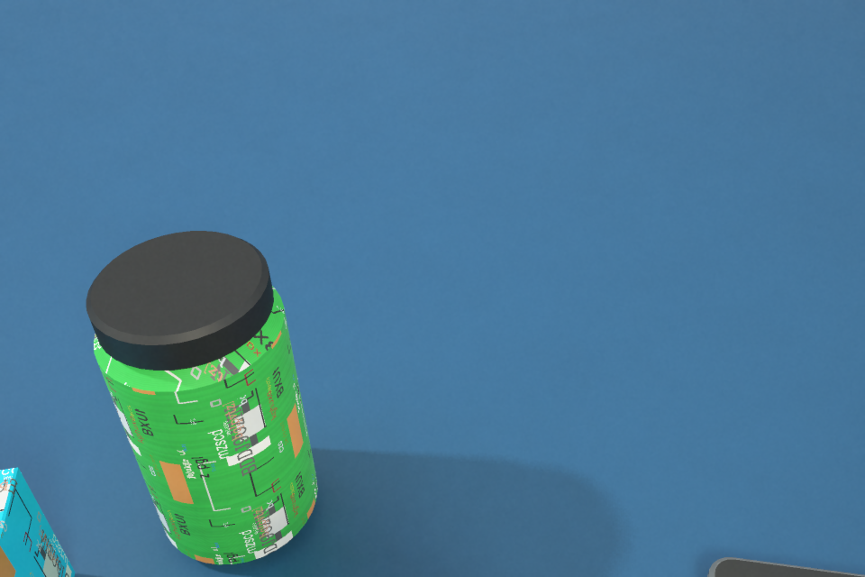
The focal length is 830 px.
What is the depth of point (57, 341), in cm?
44.4
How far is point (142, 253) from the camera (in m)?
0.292
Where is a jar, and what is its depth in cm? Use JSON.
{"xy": [206, 392], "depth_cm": 27.1}
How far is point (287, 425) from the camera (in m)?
0.308
